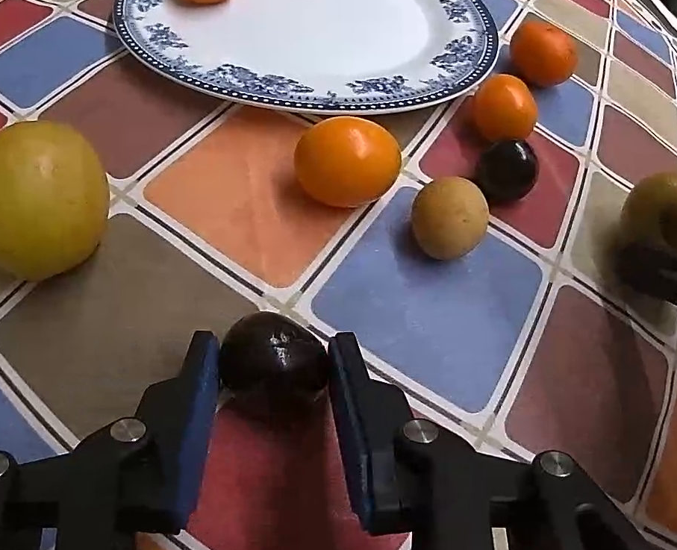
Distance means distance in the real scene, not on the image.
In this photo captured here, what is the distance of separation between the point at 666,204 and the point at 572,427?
0.093 meters

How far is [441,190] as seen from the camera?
5.90 inches

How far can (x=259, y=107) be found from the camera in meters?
0.187

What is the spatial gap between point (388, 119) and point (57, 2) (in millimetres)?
226

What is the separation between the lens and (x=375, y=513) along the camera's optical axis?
0.217 feet

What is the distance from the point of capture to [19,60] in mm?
184

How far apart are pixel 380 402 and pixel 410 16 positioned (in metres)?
0.234

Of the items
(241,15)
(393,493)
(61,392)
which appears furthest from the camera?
(241,15)

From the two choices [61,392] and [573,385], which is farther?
[573,385]

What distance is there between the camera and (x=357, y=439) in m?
0.082

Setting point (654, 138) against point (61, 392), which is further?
point (654, 138)

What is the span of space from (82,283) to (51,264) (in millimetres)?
20

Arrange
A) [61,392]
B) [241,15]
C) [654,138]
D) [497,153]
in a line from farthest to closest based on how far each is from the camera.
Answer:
[654,138] > [241,15] > [497,153] > [61,392]

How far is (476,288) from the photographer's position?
161mm

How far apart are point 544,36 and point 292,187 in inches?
6.53

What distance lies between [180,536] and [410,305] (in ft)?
0.334

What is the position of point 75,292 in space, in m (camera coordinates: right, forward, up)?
(-0.086, 0.134, -0.008)

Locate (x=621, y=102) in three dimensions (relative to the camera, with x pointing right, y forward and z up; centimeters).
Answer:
(19.2, 24.7, 10.6)

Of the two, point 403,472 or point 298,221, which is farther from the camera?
point 298,221

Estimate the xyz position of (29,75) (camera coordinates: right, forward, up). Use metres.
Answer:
(-0.156, 0.179, 0.100)

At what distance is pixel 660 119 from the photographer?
9.91 inches

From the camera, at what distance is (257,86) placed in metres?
0.176

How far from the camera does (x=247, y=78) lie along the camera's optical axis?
18.0 cm
